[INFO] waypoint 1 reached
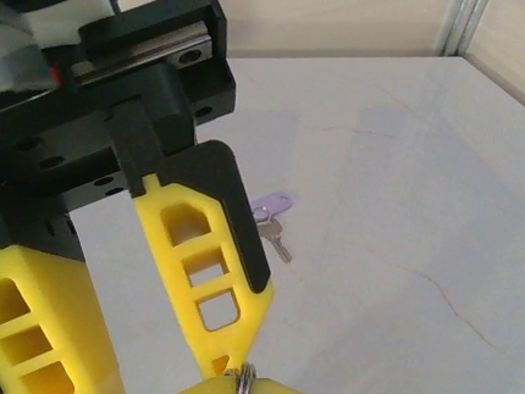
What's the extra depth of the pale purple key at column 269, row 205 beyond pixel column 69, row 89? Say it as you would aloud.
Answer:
Thirty-two centimetres.
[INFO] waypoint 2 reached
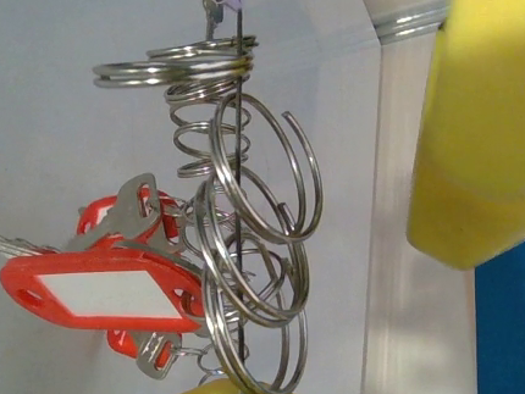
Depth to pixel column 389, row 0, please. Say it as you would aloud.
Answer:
Eighty-three centimetres.
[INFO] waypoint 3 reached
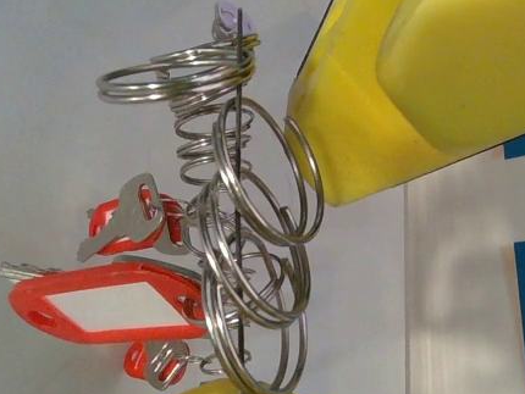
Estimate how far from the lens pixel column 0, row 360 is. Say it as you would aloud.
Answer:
Nineteen centimetres.
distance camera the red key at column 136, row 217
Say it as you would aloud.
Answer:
Thirteen centimetres.
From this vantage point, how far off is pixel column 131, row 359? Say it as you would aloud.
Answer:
Twenty-four centimetres.
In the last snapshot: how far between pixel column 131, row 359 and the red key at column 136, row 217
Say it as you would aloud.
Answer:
Fourteen centimetres.
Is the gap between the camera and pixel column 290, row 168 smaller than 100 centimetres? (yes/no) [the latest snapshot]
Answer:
Yes.
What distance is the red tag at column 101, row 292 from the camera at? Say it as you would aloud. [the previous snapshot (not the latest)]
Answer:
Thirteen centimetres.
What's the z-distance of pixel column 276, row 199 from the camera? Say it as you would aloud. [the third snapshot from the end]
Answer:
Forty-four centimetres.
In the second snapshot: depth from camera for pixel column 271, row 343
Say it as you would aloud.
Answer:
Forty centimetres.
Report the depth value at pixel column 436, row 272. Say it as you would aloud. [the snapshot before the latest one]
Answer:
Sixty-five centimetres.
